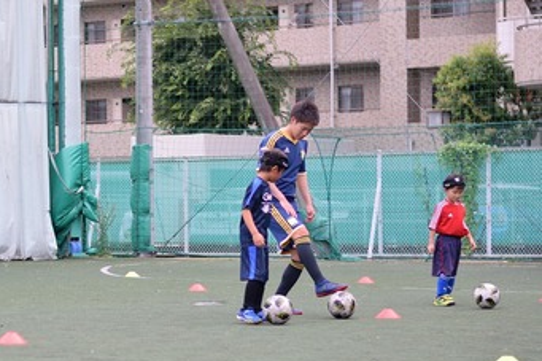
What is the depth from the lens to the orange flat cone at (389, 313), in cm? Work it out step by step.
Edge pixels: (376, 315), (400, 316)
Physical size across the view ≈ 24.8 cm
Apparent size = √((400 - 376)² + (316 - 315)²) = 24 px
Focal length ≈ 1390 px
Distance from the camera = focal length · physical size / apparent size = 1390 · 24.8 / 24 = 1436.3 cm
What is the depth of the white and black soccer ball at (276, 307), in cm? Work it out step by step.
Edge pixels: (262, 309), (293, 309)
Physical size across the view ≈ 28.8 cm
Apparent size = 293 - 262 = 31 px
Distance from the camera = focal length · physical size / apparent size = 1390 · 28.8 / 31 = 1291.4 cm
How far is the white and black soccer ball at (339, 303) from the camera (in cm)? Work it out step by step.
Edge pixels: (327, 304), (356, 304)
Physical size across the view ≈ 28.8 cm
Apparent size = 356 - 327 = 29 px
Distance from the camera = focal length · physical size / apparent size = 1390 · 28.8 / 29 = 1380.4 cm
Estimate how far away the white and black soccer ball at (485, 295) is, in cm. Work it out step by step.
Edge pixels: (473, 296), (500, 296)
Physical size across the view ≈ 29.0 cm
Apparent size = 500 - 473 = 27 px
Distance from the camera = focal length · physical size / apparent size = 1390 · 29.0 / 27 = 1493.0 cm
